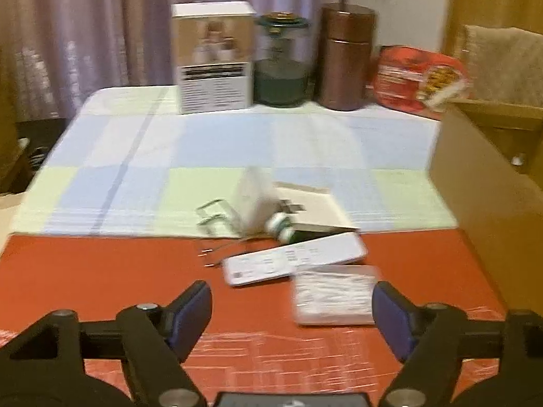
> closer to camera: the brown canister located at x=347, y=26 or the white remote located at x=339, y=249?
white remote
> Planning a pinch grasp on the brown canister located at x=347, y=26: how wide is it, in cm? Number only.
9.4
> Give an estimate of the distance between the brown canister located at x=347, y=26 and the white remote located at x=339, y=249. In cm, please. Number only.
42.2
